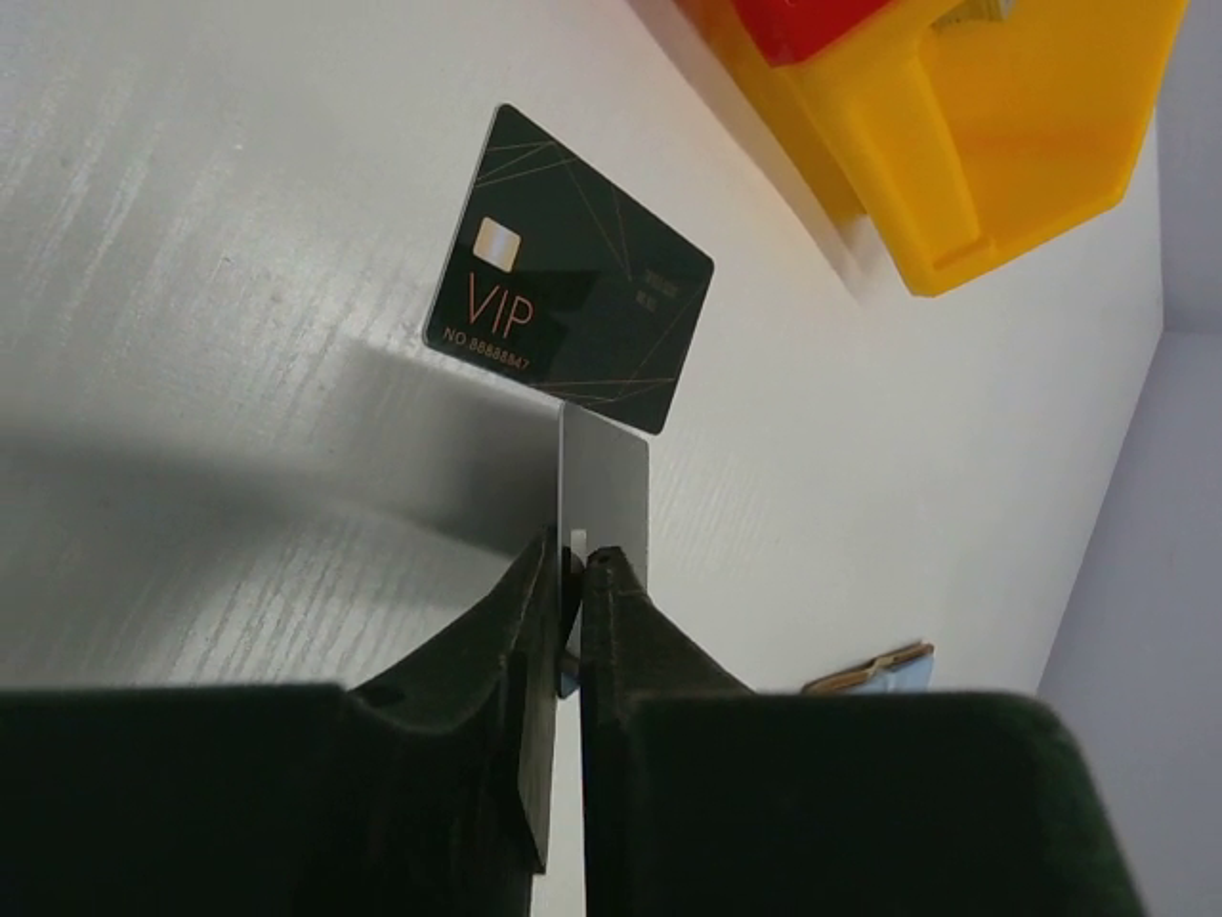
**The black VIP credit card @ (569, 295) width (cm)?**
Something like 5.3 cm.

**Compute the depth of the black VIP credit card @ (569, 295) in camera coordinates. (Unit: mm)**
180 mm, roughly.

